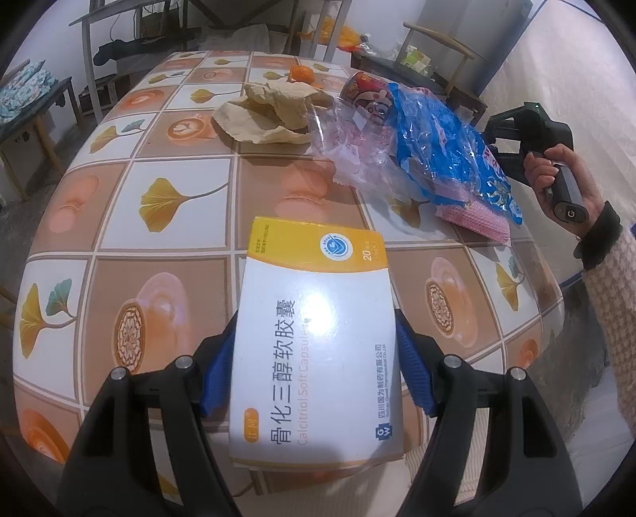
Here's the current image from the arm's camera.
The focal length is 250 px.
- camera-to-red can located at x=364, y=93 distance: 0.22 meters
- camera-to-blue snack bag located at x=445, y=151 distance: 0.17 meters
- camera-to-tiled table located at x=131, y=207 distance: 0.14 meters
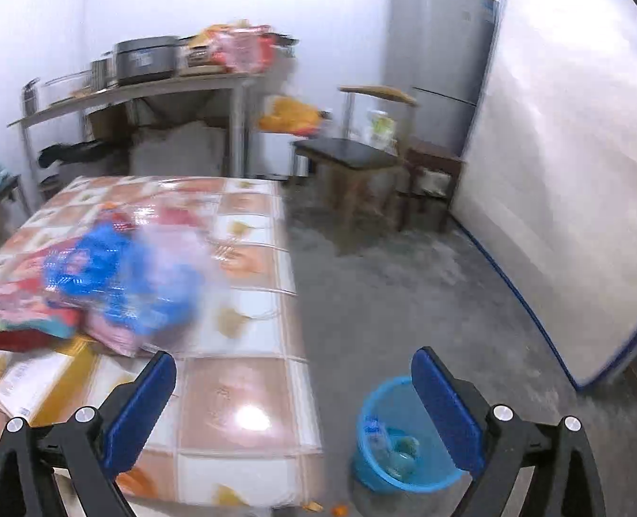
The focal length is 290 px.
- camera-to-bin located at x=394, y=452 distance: 0.53 meters
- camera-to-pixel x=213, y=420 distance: 0.20 meters
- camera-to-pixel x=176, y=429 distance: 0.19 meters
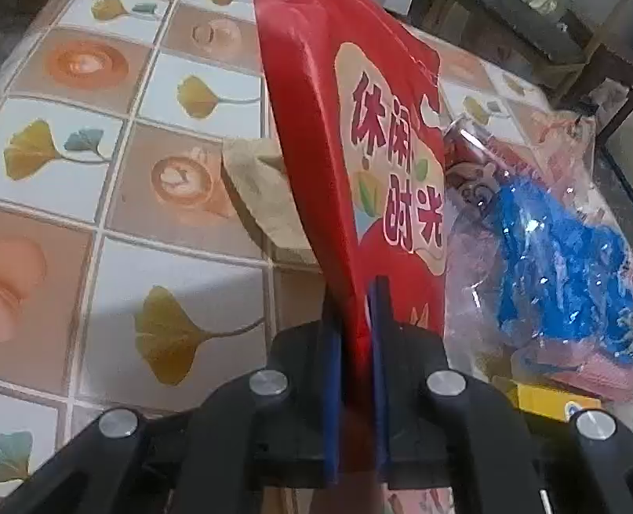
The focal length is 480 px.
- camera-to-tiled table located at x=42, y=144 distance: 0.26 meters
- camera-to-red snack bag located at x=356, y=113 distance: 0.11 meters
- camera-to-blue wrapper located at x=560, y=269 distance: 0.26 meters
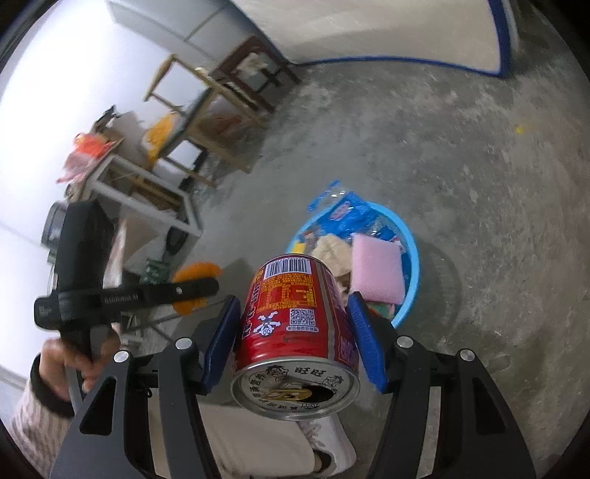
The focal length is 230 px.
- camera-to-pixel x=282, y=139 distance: 1.00 meters
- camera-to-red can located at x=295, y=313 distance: 0.09 meters
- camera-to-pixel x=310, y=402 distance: 0.09 meters
